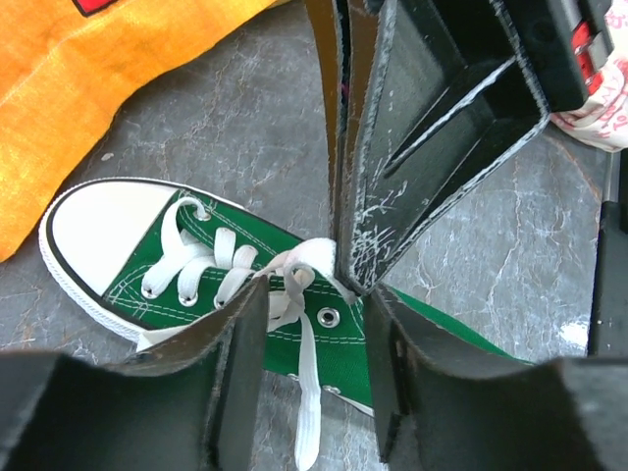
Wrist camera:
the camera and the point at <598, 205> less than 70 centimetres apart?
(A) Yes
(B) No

A

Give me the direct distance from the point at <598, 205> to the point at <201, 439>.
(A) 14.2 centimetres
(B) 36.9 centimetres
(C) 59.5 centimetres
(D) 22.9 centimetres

B

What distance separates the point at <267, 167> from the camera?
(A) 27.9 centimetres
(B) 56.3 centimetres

A

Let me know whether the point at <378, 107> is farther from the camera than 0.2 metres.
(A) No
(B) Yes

A

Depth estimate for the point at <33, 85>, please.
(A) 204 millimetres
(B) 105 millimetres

A

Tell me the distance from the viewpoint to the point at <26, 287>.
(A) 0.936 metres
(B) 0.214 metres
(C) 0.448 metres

B

